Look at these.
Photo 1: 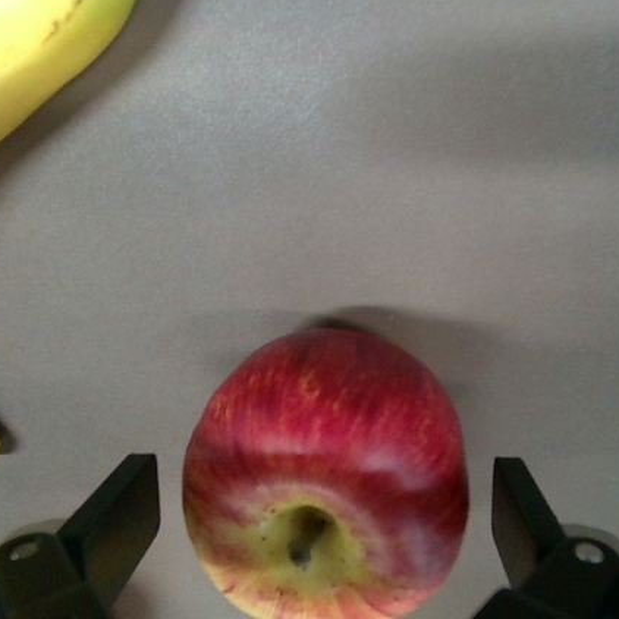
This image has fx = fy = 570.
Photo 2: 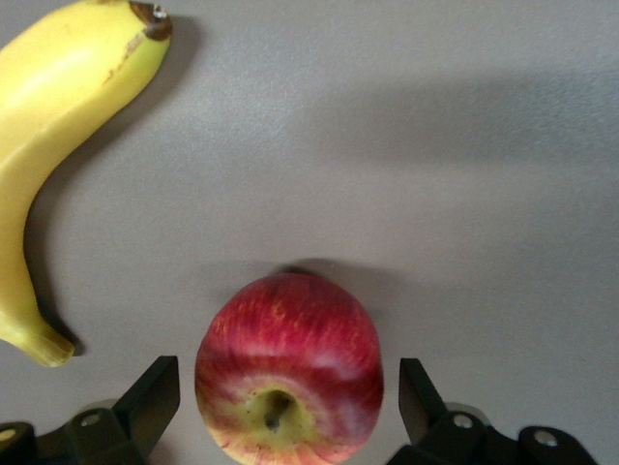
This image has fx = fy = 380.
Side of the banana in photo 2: left.
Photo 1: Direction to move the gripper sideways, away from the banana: right.
